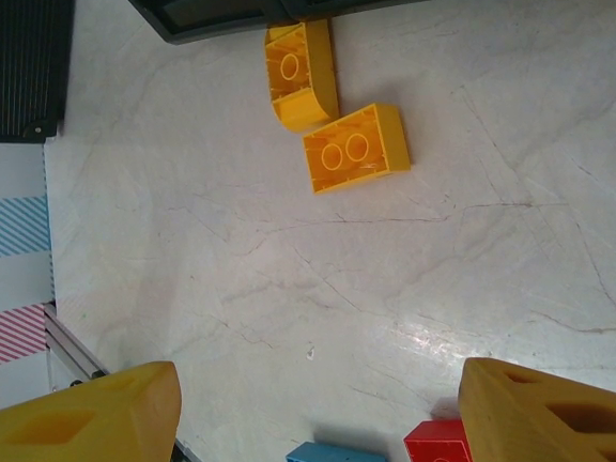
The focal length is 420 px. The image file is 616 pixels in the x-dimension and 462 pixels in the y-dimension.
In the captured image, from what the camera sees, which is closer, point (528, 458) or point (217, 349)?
point (528, 458)

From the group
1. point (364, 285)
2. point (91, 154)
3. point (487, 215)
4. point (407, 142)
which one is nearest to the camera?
point (487, 215)

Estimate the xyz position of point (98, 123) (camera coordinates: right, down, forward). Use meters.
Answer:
(-0.223, -0.115, 0.446)

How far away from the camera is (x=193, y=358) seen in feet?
1.226

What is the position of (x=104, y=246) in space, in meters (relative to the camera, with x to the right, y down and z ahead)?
(-0.231, 0.018, 0.478)

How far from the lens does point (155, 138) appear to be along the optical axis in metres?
0.368

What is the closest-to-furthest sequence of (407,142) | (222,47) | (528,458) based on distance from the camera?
(528,458)
(407,142)
(222,47)

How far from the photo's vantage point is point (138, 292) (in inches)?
16.97

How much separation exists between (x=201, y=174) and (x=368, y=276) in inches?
6.49

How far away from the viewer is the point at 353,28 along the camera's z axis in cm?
21.5

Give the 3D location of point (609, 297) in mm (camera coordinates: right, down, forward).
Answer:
(112, 25, 155)

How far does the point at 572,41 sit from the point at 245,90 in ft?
0.621

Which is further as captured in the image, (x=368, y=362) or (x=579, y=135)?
(x=368, y=362)

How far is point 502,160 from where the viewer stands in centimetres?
17.4

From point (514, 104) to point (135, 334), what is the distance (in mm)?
422

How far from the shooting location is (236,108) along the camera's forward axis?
11.27 inches

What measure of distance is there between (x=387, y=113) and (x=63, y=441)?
0.168 m

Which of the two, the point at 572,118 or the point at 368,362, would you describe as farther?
the point at 368,362

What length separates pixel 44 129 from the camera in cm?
50.0

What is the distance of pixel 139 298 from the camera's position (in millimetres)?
433

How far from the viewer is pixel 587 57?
0.149m

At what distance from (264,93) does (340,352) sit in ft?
0.548

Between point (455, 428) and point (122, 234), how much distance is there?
37.0 cm
